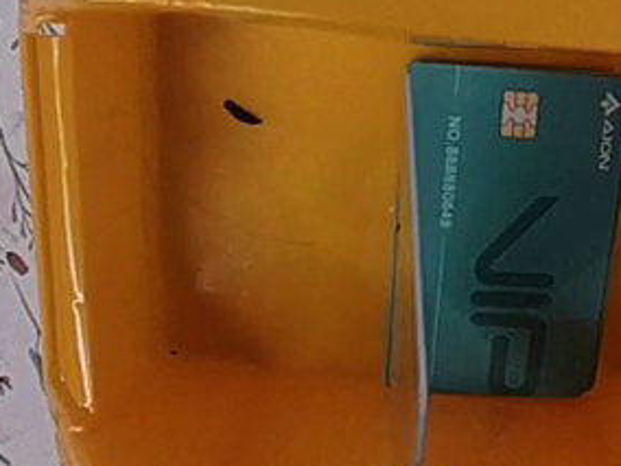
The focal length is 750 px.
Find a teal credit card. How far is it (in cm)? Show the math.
Location: (517, 147)
Endpoints: (415, 226), (614, 235)
Apparent size = sqrt((614 - 415)^2 + (235 - 226)^2) = 199 px
True size: about 5.0 cm
Distance = focal length * true size / apparent size = 750 * 5.0 / 199 = 18.8 cm
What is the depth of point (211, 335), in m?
0.20
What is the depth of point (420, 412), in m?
0.18
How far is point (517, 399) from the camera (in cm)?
18.7
